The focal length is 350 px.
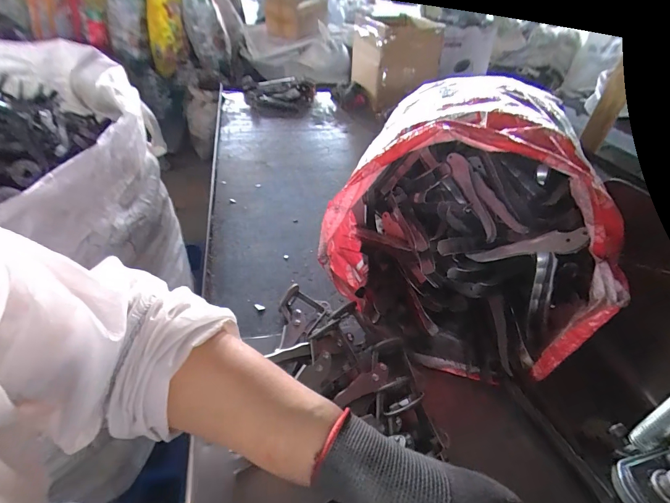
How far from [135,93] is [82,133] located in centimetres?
44.6

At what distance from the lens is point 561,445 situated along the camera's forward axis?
1.115 ft

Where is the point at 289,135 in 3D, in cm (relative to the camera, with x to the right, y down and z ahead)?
(-13.4, -33.8, 101.7)

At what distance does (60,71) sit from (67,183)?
2.633 feet

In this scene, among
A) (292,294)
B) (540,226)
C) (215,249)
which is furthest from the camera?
(215,249)

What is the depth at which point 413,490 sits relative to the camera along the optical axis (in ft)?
0.630

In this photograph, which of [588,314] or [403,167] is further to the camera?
[403,167]

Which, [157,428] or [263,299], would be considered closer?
[157,428]

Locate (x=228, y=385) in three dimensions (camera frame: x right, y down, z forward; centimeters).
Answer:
(-7.0, 8.7, 22.8)

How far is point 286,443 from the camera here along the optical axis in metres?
0.212

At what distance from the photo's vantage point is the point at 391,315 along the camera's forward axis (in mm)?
453

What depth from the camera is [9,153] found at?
626 mm

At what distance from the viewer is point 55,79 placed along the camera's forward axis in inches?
41.46

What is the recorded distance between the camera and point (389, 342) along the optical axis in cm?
40.5

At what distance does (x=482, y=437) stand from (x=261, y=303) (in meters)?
0.317

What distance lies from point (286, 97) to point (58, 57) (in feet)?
2.228

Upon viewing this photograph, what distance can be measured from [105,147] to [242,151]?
0.405 meters

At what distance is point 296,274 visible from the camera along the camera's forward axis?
0.551 m

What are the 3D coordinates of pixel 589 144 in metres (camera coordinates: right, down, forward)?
(0.648, -0.272, 0.889)

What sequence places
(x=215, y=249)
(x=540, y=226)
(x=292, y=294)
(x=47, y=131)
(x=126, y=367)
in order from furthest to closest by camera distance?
(x=47, y=131) → (x=215, y=249) → (x=292, y=294) → (x=540, y=226) → (x=126, y=367)

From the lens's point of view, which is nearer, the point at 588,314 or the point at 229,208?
the point at 588,314

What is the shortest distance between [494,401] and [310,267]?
1.004ft

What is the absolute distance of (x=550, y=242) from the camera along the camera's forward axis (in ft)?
1.228
